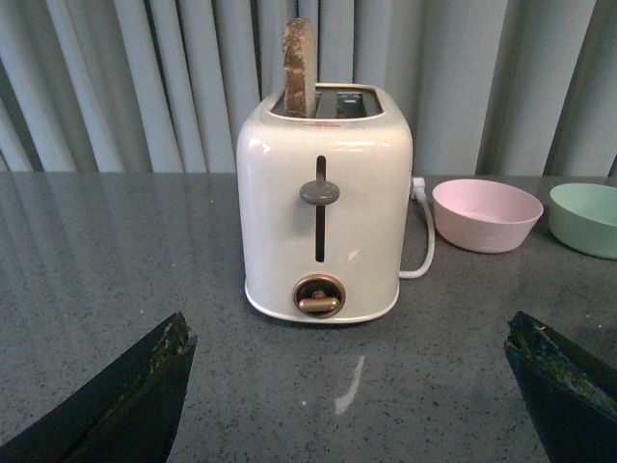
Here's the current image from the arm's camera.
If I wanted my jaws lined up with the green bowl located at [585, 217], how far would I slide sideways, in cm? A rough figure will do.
28 centimeters to the right.
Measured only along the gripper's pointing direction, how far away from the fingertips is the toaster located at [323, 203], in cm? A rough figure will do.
13 centimeters ahead.
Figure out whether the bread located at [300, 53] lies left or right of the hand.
Left.
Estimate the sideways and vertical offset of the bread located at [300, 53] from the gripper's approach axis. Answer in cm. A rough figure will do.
Move the gripper 1 centimeter to the left and 4 centimeters up.
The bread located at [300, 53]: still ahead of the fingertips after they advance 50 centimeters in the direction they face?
no
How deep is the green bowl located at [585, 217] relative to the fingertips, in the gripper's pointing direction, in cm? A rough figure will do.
About 27 centimeters, forward only.
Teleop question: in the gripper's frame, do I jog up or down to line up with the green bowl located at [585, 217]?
Go down.
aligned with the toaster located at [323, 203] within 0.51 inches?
no
